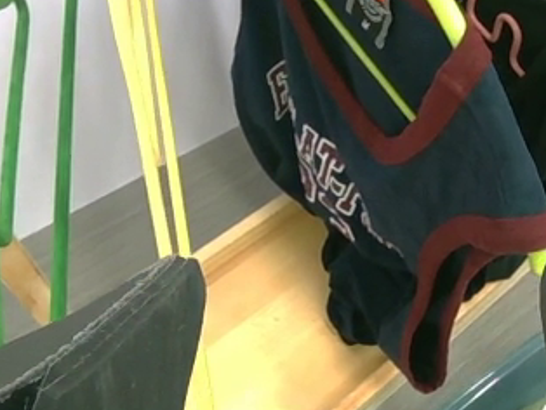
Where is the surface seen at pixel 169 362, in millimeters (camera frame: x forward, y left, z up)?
(130, 18, -29)

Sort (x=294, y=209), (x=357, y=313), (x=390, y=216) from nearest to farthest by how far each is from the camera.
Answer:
(x=390, y=216) < (x=357, y=313) < (x=294, y=209)

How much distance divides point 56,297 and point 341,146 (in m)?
0.22

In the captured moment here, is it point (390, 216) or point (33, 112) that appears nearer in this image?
point (390, 216)

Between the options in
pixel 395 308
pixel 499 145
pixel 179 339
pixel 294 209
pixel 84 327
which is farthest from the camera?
pixel 294 209

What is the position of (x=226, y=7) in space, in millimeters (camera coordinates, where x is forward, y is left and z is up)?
(767, 49, 219)

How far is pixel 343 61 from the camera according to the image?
465mm

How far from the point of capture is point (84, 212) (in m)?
0.85

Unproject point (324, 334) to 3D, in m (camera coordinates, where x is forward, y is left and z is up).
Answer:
(0.720, -0.055, -0.135)

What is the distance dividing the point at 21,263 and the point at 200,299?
0.25 m

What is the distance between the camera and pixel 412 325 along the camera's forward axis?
50.7 cm

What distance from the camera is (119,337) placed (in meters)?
0.11

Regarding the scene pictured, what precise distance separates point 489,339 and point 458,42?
18.75 inches

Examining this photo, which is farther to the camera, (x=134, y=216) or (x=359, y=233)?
(x=134, y=216)

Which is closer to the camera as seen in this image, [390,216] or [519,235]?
[519,235]

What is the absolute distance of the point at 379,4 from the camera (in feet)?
1.26

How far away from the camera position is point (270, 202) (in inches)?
30.37

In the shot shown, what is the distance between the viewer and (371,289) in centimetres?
63.8

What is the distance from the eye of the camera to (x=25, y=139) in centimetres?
74.1

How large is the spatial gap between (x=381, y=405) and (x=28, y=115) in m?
0.46

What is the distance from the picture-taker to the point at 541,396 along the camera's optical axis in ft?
2.06

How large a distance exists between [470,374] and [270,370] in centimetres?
20.4

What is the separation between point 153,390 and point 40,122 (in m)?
0.66
